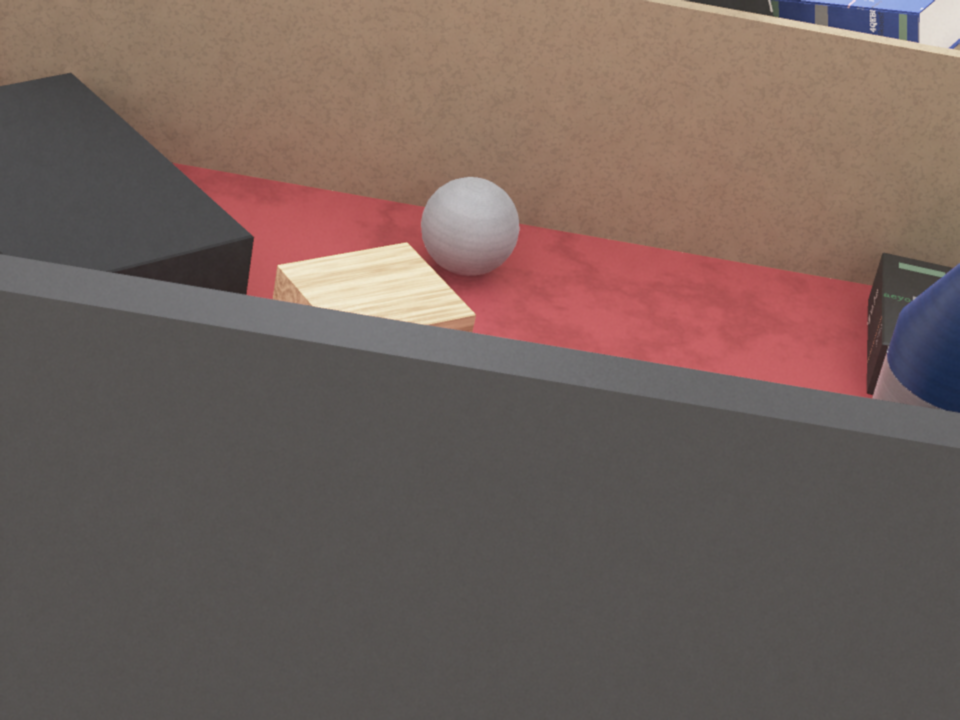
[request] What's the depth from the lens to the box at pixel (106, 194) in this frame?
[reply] Approx. 0.988 metres.
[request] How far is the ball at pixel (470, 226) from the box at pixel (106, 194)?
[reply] Approx. 0.155 metres.
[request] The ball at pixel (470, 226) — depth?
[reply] Approx. 1.030 metres.
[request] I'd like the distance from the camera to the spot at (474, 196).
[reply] Approx. 1.034 metres.
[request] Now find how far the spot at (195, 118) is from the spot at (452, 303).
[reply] Approx. 0.200 metres.
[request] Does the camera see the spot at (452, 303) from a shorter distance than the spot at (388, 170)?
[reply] Yes.
